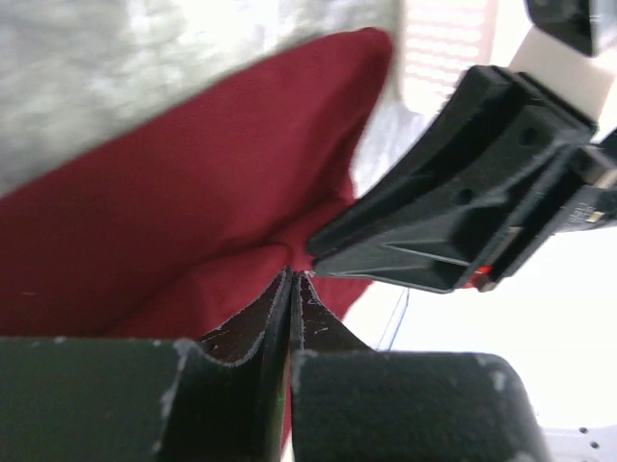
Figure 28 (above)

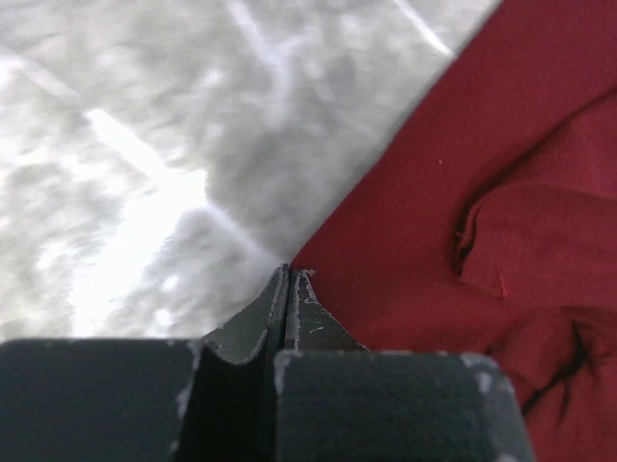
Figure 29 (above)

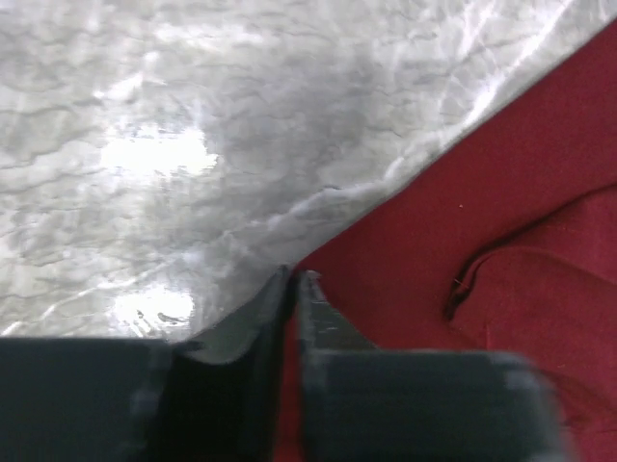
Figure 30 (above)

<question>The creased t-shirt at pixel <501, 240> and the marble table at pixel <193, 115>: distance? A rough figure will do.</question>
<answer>Close to 134 mm.</answer>
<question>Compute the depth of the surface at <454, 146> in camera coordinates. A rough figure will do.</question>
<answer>Looks like 159 mm.</answer>
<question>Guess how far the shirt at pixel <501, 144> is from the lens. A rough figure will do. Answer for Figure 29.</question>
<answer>156 mm, roughly.</answer>
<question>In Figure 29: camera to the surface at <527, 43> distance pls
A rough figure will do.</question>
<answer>I'd say 150 mm.</answer>
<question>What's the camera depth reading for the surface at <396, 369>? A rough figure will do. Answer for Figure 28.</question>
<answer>Roughly 33 mm from the viewpoint.</answer>
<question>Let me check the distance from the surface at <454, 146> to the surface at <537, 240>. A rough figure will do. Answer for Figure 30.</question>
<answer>About 51 mm, straight-line.</answer>
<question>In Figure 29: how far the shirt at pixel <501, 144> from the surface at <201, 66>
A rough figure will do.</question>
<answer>roughly 123 mm</answer>
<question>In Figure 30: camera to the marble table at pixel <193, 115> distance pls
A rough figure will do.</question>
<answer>Estimated at 140 mm.</answer>
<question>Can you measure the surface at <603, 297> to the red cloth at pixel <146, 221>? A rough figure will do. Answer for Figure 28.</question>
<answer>708 mm or so.</answer>
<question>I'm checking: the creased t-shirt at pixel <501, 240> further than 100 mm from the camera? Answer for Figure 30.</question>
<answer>Yes.</answer>
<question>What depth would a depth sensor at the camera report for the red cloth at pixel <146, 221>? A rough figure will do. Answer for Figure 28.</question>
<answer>The camera is 121 mm from the red cloth at pixel <146, 221>.</answer>
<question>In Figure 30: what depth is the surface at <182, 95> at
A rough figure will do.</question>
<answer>Its depth is about 138 mm.</answer>
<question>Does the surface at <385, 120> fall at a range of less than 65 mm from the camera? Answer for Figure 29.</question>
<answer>No.</answer>
